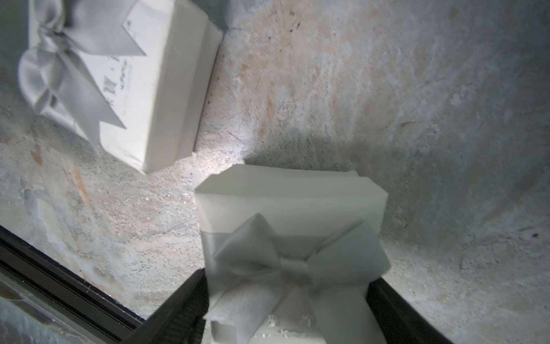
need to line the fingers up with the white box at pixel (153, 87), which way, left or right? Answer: Left
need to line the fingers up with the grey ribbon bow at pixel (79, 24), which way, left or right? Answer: Left
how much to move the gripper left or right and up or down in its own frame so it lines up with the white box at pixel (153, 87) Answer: Left by 5.4 centimeters, then up by 8.0 centimeters
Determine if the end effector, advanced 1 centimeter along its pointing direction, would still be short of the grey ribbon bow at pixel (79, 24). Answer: Yep
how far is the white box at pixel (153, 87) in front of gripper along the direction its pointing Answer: 2.4 centimeters
